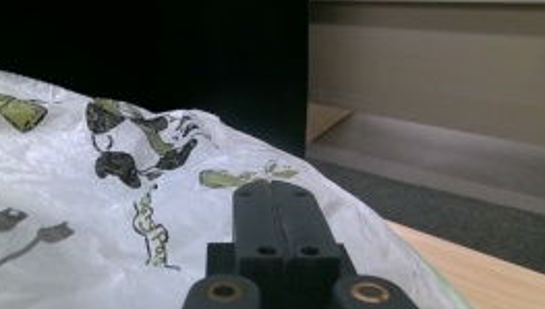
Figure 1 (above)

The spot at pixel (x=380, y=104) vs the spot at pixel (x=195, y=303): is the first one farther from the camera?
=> yes
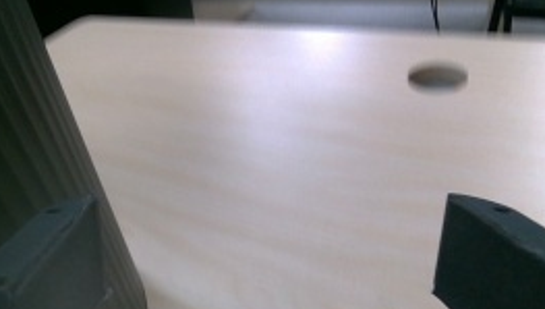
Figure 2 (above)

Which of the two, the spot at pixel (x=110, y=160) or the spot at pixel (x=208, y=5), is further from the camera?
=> the spot at pixel (x=208, y=5)
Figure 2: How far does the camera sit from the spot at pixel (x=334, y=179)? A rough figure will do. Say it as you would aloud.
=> one foot
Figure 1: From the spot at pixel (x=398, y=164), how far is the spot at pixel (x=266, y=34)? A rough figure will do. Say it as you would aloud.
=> three feet
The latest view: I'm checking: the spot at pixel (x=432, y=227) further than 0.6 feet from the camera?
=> yes
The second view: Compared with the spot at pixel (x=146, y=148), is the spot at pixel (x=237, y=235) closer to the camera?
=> yes
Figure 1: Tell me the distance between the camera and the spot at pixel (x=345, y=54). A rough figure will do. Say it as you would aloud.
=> six feet
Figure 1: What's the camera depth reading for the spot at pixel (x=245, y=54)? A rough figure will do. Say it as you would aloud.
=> five feet
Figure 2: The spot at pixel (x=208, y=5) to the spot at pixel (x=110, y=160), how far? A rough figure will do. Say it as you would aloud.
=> six feet
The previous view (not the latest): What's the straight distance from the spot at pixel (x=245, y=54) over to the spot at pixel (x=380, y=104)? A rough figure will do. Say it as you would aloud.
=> two feet
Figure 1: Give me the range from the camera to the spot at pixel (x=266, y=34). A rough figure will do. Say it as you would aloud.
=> five feet
